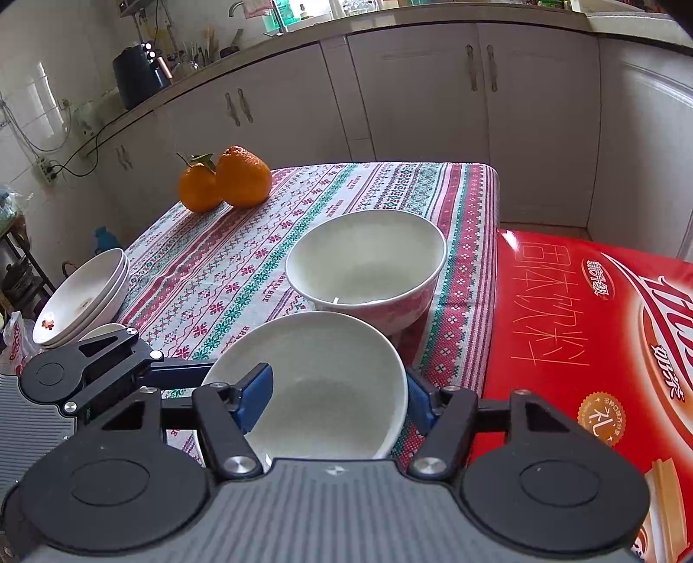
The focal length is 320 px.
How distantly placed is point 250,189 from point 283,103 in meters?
0.743

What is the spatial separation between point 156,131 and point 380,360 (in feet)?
5.031

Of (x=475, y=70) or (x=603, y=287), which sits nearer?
(x=603, y=287)

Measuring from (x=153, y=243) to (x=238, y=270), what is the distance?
9.46 inches

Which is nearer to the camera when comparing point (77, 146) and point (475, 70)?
point (475, 70)

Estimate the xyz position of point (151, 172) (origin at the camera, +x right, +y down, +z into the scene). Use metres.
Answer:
(-0.932, -0.633, 1.360)

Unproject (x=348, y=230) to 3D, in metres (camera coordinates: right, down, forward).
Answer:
(0.010, -0.054, 0.259)

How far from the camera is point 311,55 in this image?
0.798 meters

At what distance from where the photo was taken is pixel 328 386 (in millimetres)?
166

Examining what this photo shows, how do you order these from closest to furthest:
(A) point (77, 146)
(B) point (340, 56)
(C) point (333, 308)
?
(C) point (333, 308)
(B) point (340, 56)
(A) point (77, 146)

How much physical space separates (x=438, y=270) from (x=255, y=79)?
42.61 inches

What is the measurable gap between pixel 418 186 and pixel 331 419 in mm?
322

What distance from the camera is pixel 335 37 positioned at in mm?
732

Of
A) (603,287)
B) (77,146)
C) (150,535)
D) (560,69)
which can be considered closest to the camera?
(150,535)

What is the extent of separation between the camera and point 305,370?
0.559 ft

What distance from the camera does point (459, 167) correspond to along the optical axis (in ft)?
1.300

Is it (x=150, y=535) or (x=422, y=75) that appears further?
(x=422, y=75)

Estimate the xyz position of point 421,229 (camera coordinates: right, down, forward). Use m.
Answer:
(0.064, -0.050, 0.229)

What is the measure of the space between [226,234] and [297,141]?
80.3 centimetres

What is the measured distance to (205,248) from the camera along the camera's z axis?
1.292 feet

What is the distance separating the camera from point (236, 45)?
1.202 metres

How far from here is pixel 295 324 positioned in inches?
6.77

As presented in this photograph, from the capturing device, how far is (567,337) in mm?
192
